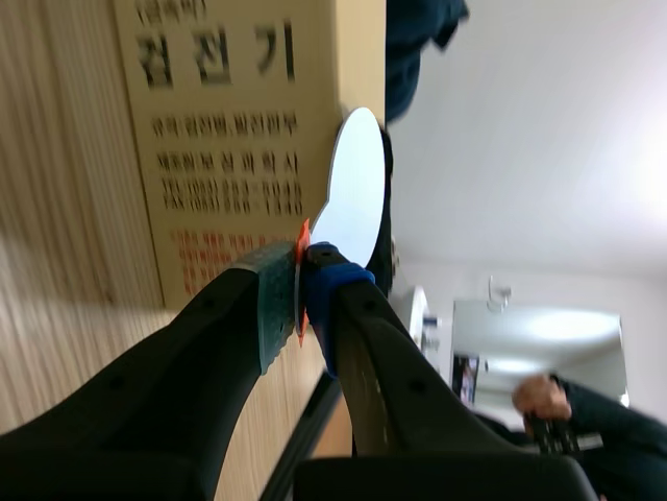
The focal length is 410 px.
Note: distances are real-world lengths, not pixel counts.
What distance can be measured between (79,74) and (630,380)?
2.513 m

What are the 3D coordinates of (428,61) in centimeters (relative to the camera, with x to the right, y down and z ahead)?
(26.2, -55.1, 119.6)

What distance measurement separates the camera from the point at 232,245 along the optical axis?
0.627ft

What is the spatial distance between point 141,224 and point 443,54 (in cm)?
118.3

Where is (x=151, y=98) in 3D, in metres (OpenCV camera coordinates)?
(-0.084, -0.066, 0.179)

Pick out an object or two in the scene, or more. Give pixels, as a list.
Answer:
- white round paddle (349, 177)

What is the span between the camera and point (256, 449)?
33.9 cm

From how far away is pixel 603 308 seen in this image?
2145 millimetres

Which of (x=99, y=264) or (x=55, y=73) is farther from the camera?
(x=99, y=264)

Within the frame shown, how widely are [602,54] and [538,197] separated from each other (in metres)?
0.699

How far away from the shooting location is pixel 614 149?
1.363 meters

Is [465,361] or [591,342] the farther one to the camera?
[465,361]

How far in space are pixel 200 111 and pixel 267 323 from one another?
0.382 feet

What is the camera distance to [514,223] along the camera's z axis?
6.245 ft

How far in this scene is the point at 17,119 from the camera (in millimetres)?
140

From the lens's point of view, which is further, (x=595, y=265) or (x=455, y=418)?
(x=595, y=265)

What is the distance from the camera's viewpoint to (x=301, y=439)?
0.470 meters

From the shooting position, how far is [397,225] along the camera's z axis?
2.136 m
